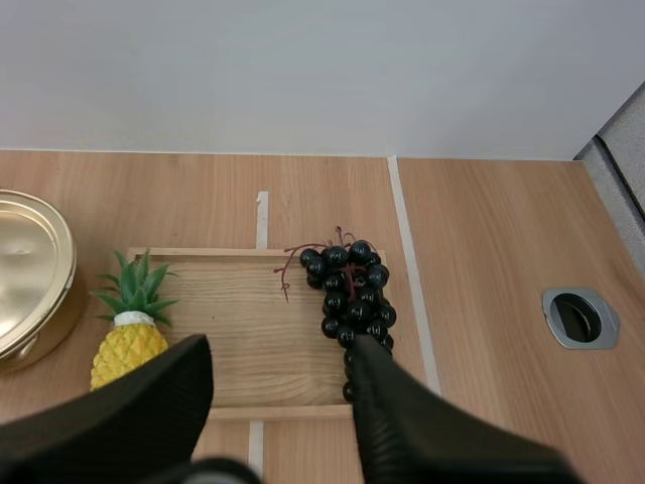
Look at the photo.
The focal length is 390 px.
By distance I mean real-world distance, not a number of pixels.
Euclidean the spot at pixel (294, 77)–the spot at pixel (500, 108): 24.0 cm
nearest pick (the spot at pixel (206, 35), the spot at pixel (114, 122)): the spot at pixel (206, 35)
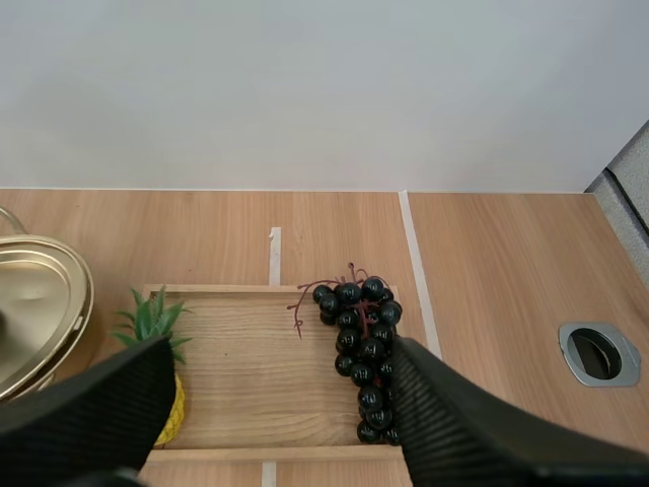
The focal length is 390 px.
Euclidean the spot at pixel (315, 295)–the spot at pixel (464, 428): 31.4 cm
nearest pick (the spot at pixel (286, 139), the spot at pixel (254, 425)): the spot at pixel (254, 425)
